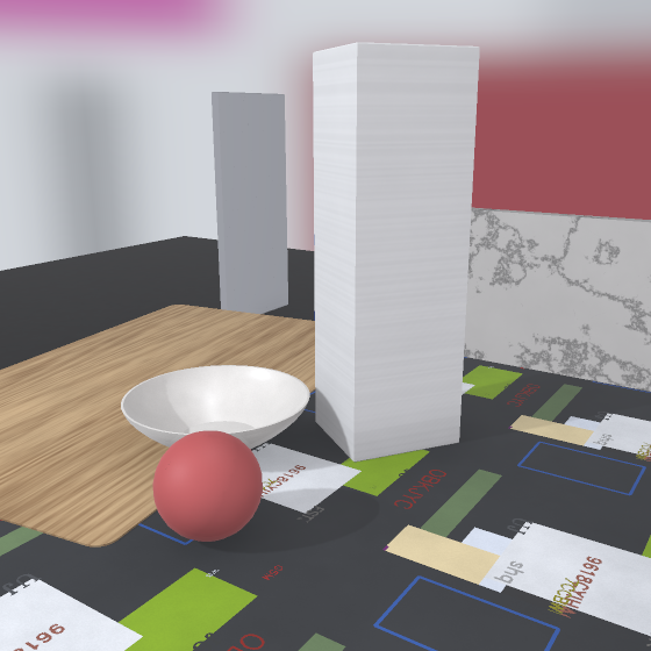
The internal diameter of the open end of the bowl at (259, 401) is 12.1 centimeters.
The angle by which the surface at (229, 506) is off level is 88°.
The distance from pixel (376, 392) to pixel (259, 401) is 10.5 centimeters.
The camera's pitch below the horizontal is 16°.
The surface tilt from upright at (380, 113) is 0°.
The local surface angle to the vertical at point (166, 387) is 40°.
